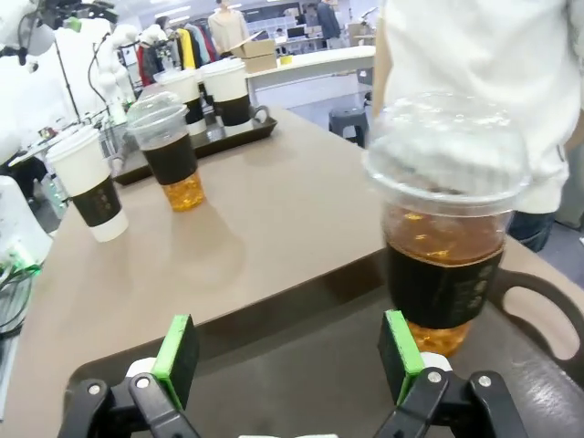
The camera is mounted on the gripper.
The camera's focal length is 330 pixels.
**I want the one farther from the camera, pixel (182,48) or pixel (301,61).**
pixel (182,48)

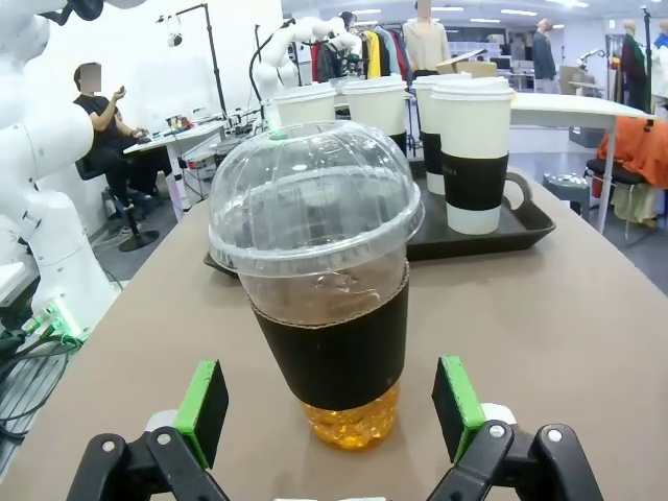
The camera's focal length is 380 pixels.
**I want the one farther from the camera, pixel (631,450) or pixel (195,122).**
pixel (195,122)

